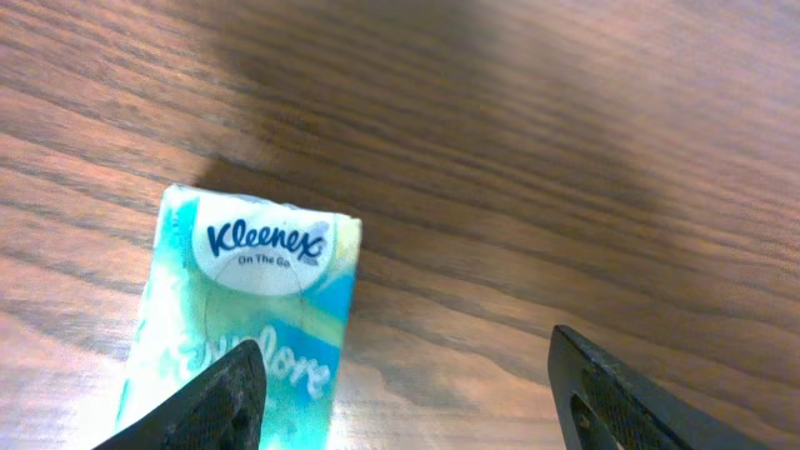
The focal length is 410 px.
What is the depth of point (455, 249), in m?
0.150
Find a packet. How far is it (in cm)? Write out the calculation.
Location: (251, 280)
Edges: (141, 305), (342, 341)
Apparent size = sqrt((342 - 141)^2 + (341 - 305)^2) = 204 px
Real size: about 4.9 cm
Depth = focal length * real size / apparent size = 410 * 4.9 / 204 = 9.8 cm
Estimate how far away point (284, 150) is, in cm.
13.6
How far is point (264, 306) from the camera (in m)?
0.100
